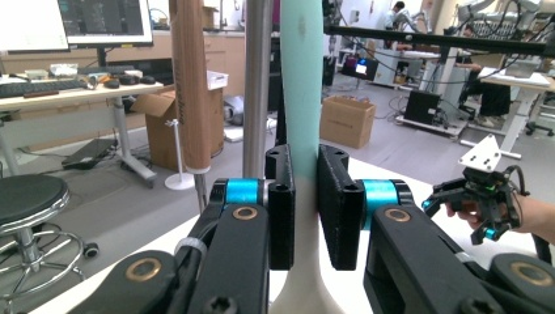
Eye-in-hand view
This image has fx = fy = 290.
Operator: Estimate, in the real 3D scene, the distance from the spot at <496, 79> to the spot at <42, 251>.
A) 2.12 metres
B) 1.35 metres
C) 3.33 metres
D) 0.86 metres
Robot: C
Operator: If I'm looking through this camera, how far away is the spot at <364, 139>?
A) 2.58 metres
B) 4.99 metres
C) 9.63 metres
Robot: A
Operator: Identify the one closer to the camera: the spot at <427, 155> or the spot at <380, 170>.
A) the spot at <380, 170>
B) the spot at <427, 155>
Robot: A
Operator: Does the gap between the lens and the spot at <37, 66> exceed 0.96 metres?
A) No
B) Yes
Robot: B
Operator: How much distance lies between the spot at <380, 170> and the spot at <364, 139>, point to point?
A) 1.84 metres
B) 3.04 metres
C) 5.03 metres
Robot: A
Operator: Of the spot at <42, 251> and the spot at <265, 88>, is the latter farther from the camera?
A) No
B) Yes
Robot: A
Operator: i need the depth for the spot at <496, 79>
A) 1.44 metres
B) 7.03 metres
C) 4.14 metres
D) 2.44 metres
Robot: D
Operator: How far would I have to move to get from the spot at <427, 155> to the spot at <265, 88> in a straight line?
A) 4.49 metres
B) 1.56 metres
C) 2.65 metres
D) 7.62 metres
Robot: C
